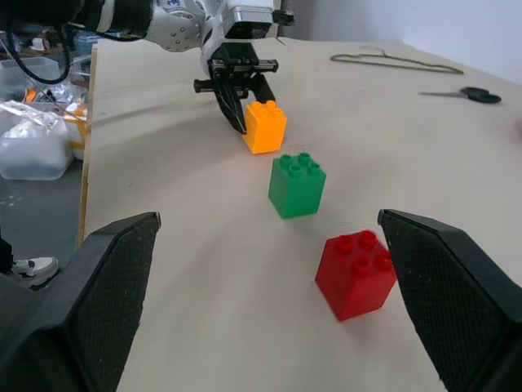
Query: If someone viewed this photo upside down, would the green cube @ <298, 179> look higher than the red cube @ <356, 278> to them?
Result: no
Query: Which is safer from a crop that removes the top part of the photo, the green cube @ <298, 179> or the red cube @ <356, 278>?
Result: the red cube
